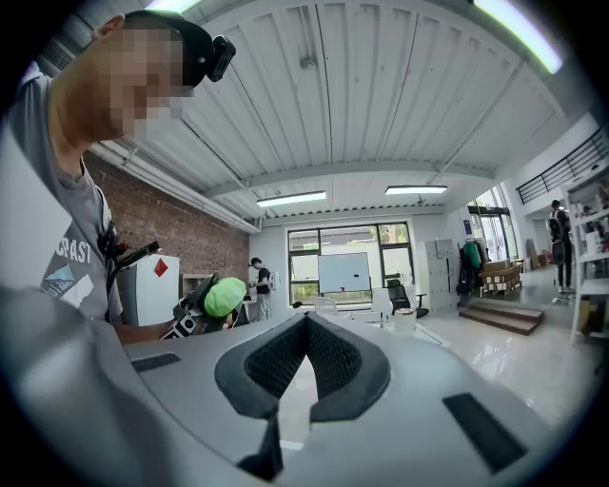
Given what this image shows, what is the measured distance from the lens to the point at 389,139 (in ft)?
4.723

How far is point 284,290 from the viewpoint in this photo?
375.7 cm

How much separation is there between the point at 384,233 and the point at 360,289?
71.36 inches

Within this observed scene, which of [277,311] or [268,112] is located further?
[277,311]

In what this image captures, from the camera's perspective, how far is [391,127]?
1.268 m

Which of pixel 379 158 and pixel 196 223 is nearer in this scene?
pixel 379 158

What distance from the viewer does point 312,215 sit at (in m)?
3.861

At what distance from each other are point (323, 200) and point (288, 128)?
189.9 cm

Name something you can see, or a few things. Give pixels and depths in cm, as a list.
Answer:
- small green ball [225,297]: 25.5 cm

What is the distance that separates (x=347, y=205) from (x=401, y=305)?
8.255 feet

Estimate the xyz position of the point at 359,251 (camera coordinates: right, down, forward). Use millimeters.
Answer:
(1506, 243, 3835)

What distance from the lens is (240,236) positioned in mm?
3712

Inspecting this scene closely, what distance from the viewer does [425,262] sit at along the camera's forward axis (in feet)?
9.262

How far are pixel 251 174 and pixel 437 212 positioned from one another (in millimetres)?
4782

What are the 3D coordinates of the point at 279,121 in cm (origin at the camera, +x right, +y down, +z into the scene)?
(-27.2, -130.4, 126.2)

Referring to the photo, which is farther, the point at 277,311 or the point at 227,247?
the point at 277,311

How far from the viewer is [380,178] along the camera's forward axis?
2.289 meters

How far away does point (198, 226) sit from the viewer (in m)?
2.369
